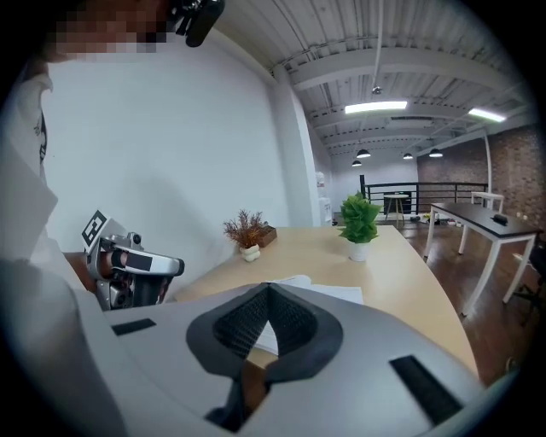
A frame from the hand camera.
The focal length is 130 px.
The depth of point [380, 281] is 34.6 cm.
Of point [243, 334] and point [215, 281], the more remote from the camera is point [215, 281].
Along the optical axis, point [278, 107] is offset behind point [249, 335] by 127.0 cm.
